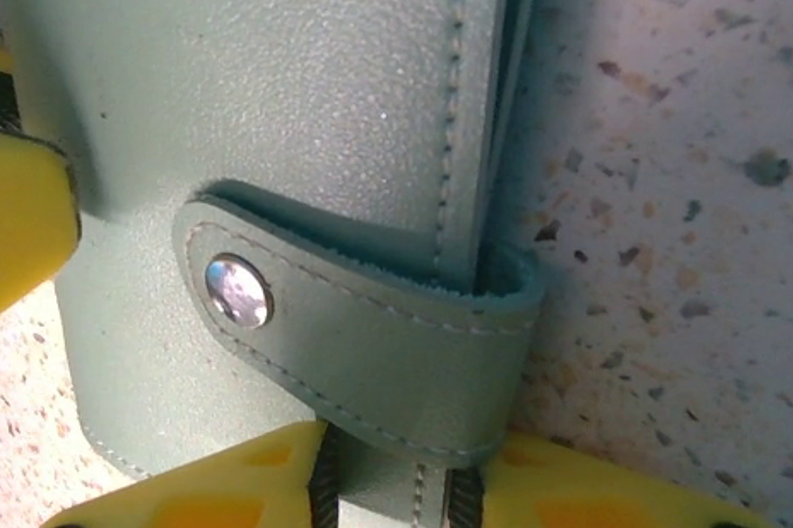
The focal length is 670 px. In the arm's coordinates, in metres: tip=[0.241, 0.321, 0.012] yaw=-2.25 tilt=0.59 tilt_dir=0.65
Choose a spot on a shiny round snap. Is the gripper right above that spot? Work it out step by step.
Shiny round snap: pixel (236, 291)
Spot straight below the gripper: (395, 455)
Error right in the picture: about -0.013 m
Error up in the picture: about 0.028 m
Picture right, in the arm's axes = (cos(yaw), sin(yaw)) = (cos(-2.25), sin(-2.25)) = (-0.628, -0.778)
Picture up, in the arm's axes = (-sin(yaw), cos(yaw)) = (0.778, -0.628)
Move = error right * picture right + error up * picture up = -0.013 * (-0.628, -0.778) + 0.028 * (0.778, -0.628) = (0.030, -0.007) m
Goal = tip + move = (0.241, 0.321) + (0.030, -0.007) = (0.271, 0.314) m
Length of the move = sqrt(0.030^2 + (-0.007)^2) = 0.031 m
Lined up (within 0.02 m)? 0.031 >= 0.02, so no
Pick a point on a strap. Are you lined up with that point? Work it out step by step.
Strap: pixel (349, 346)
Spot straight below the gripper: (395, 455)
Error right in the picture: about 0.002 m
Error up in the picture: about 0.025 m
Picture right, in the arm's axes = (cos(yaw), sin(yaw)) = (cos(-2.25), sin(-2.25)) = (-0.628, -0.778)
Picture up, in the arm's axes = (-sin(yaw), cos(yaw)) = (0.778, -0.628)
Move = error right * picture right + error up * picture up = 0.002 * (-0.628, -0.778) + 0.025 * (0.778, -0.628) = (0.018, -0.017) m
Goal = tip + move = (0.241, 0.321) + (0.018, -0.017) = (0.259, 0.304) m
Length of the move = sqrt(0.018^2 + (-0.017)^2) = 0.025 m
Lined up (within 0.02 m)? 0.025 >= 0.02, so no
